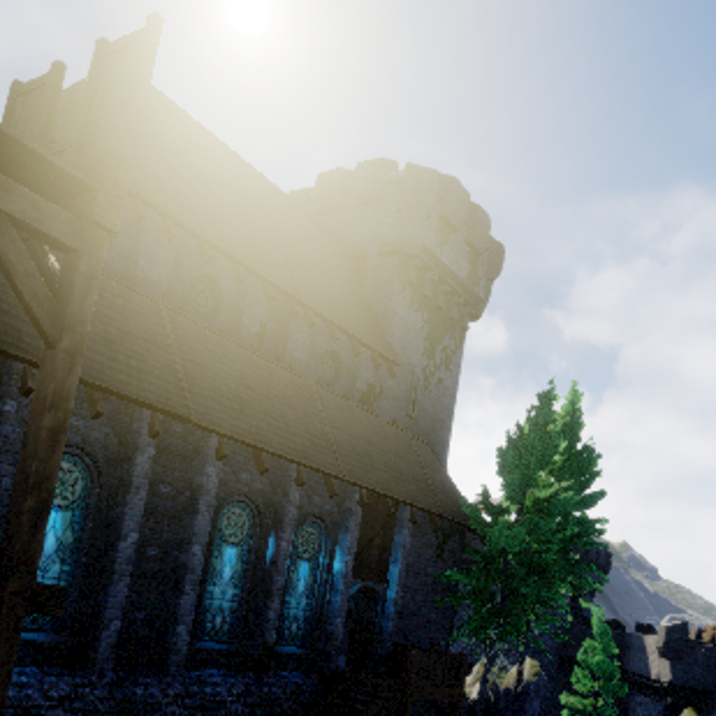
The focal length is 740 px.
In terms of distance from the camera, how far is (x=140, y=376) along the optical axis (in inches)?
686

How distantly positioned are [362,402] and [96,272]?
20.5m

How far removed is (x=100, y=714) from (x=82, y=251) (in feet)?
36.4

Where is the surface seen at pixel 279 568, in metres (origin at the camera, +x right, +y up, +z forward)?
(-2.17, -5.84, 19.82)

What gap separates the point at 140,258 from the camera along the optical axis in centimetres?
2140

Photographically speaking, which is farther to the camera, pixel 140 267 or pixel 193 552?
pixel 140 267

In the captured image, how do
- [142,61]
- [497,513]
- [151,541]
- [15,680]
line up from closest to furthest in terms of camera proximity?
[142,61]
[15,680]
[151,541]
[497,513]

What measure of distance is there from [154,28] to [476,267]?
1084 inches

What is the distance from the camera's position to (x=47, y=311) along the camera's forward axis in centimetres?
827

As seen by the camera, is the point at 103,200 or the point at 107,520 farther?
the point at 107,520

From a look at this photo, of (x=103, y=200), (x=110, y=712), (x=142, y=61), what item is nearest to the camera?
(x=103, y=200)

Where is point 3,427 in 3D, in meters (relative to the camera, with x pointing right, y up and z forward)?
(-6.63, -1.43, 14.46)

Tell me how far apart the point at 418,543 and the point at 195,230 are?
41.7 ft

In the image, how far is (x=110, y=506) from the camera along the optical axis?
16477mm

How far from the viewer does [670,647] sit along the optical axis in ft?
123

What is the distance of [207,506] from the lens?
18085 millimetres

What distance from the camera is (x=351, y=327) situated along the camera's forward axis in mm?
28374

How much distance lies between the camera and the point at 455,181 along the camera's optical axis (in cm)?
3368

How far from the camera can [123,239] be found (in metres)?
21.3

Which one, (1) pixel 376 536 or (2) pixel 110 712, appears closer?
(2) pixel 110 712

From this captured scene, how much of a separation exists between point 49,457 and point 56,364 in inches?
38.5

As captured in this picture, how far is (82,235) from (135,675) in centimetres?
1149

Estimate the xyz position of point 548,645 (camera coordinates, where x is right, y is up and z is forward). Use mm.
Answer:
(13760, -20775, 49972)
